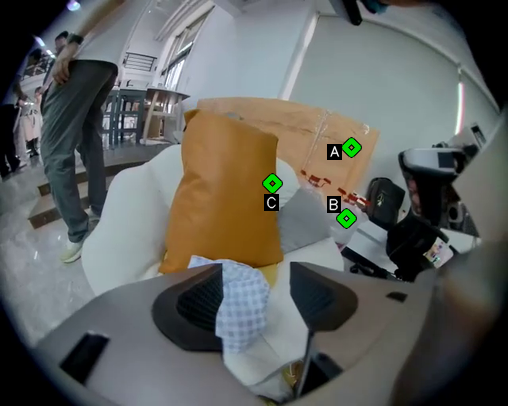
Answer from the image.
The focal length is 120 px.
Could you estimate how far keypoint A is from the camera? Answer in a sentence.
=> The distance from the camera to keypoint A comes out to 68 centimetres.
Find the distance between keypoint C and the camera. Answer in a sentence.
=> The camera sees keypoint C at a depth of 38 centimetres.
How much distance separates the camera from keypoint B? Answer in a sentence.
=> From the look of it, keypoint B is 60 centimetres from the camera.
